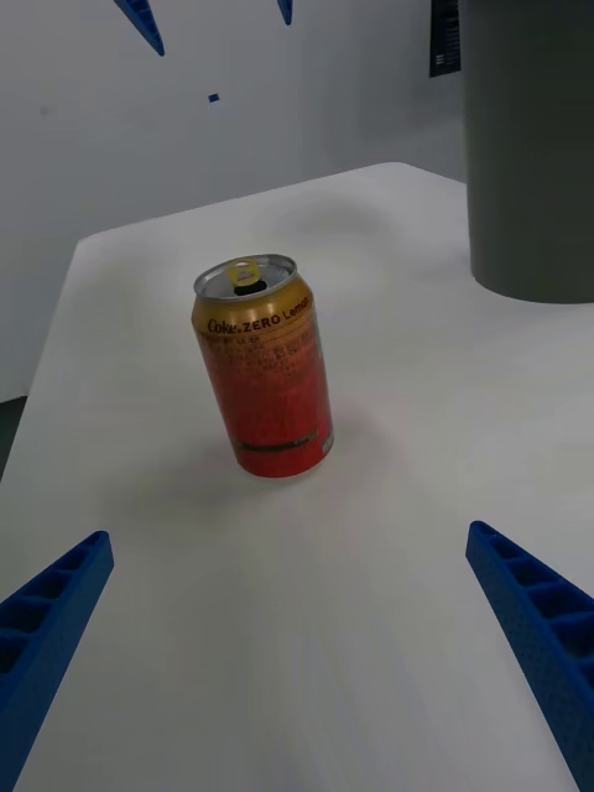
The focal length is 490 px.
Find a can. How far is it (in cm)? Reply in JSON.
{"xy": [259, 337], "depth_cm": 23.5}
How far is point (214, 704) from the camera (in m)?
0.196
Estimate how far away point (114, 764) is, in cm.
18.2
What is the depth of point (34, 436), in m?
0.362
